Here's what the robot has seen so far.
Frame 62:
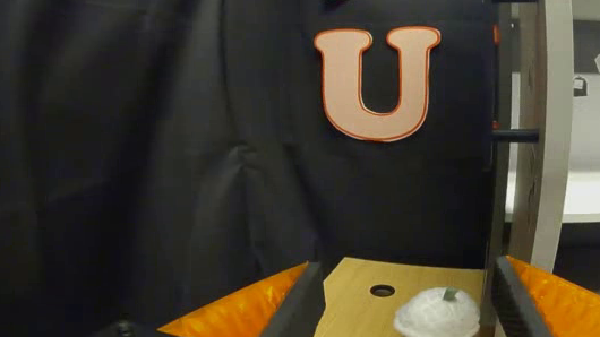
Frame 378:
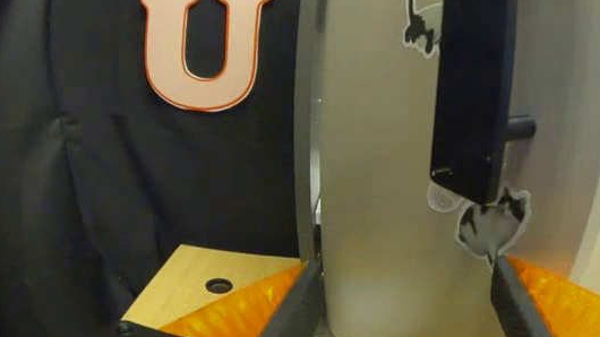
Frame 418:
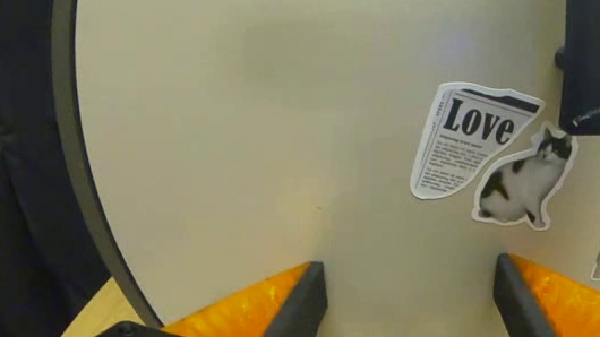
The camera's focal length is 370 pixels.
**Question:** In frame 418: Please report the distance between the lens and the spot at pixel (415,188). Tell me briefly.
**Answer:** Close to 13.7cm.

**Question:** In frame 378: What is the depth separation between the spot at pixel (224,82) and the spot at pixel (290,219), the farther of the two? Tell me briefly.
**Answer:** About 12.8cm further away.

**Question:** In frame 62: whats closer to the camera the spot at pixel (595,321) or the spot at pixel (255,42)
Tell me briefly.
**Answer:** The spot at pixel (595,321), it seems.

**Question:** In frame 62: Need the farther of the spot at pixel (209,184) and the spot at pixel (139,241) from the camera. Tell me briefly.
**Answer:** I think the spot at pixel (209,184).

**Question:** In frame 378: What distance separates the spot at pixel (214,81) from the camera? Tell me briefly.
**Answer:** Its depth is about 74.2cm.

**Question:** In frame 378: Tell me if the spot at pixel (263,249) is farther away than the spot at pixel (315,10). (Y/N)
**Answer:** Y

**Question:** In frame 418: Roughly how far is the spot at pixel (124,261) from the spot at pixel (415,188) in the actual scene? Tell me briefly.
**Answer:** It's about 17.2cm.

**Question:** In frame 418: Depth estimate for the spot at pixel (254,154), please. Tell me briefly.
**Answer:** Roughly 14.5cm.

